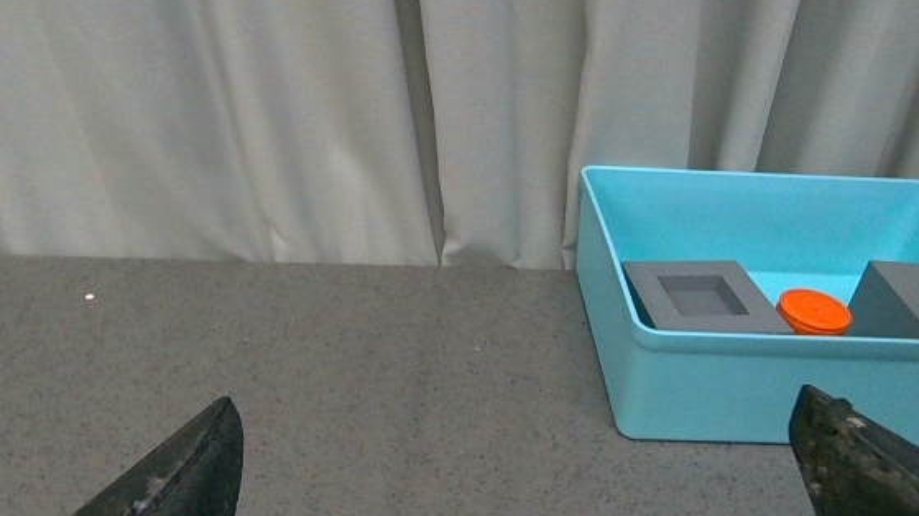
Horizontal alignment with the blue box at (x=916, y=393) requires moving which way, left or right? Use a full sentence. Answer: To grasp the blue box at (x=916, y=393), the jaws have to slide right.
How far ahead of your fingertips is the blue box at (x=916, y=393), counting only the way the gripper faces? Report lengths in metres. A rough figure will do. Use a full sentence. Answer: Only counting the approach direction, the blue box at (x=916, y=393) is forward of the fingertip plane by 0.25 metres.
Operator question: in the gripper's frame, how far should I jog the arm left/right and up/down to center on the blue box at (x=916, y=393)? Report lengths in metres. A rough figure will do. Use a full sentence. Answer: To line the gripper up with the blue box at (x=916, y=393) in its own frame, it should move 0.29 metres to the right and 0.19 metres down.
